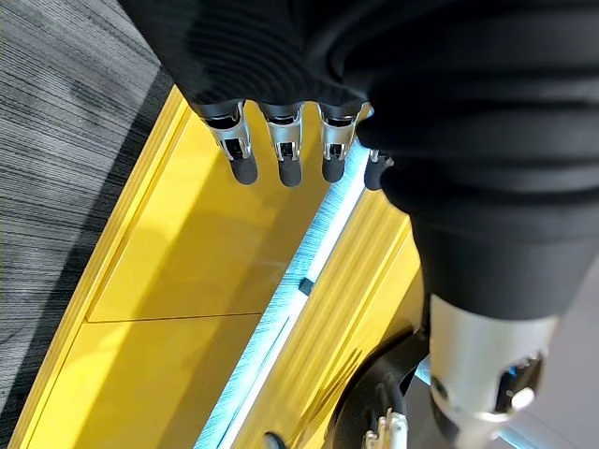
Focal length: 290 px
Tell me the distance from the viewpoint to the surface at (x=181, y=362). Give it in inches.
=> 21.3 in
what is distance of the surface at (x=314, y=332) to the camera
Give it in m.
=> 0.189 m
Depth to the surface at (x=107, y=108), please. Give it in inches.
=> 19.3 in
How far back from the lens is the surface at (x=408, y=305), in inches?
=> 9.3 in
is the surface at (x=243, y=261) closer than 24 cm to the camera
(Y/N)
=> N
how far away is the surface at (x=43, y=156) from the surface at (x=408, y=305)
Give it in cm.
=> 55.4 cm
